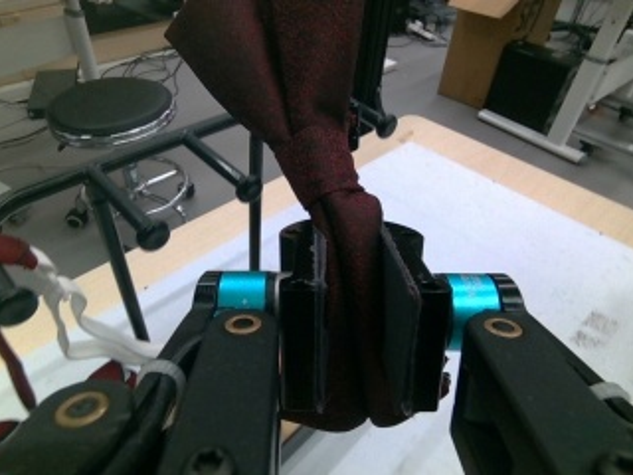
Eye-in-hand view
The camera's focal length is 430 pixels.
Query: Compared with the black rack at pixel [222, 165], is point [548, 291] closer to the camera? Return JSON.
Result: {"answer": false}
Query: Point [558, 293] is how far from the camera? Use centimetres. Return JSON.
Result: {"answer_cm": 40.0}
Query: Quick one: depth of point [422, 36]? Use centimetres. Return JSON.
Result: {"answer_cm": 307.0}
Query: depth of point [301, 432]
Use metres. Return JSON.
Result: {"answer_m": 0.264}
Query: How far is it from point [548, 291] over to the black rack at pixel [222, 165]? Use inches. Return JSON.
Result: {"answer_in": 13.6}
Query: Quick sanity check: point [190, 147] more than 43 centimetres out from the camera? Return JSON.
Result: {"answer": false}
